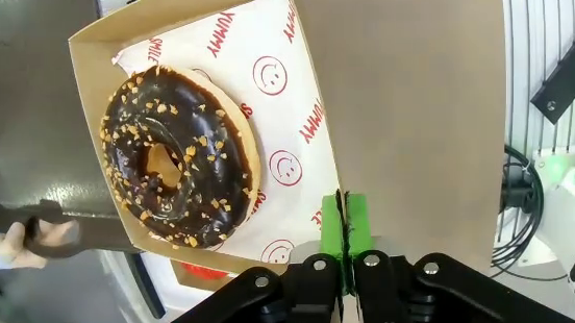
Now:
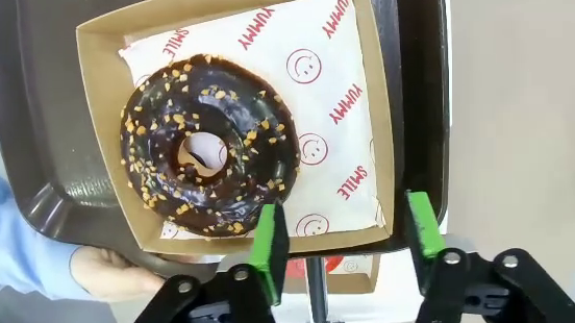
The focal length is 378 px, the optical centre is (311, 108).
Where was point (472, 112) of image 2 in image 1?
[336, 146]
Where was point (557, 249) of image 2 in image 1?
hidden
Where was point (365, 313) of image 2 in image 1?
hidden
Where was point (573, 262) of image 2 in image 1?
hidden
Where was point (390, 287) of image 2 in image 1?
hidden
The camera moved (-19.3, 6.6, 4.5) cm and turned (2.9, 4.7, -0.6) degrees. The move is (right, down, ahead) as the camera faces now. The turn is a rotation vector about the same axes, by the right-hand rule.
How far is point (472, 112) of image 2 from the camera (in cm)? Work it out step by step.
Same point in image 1: (336, 146)
Lens distortion: too large to triangulate
Depth by eye ≈ 41.1 cm
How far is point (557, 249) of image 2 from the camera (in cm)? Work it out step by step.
Same point in image 1: hidden, so can't triangulate
Depth by eye ≈ 44.8 cm
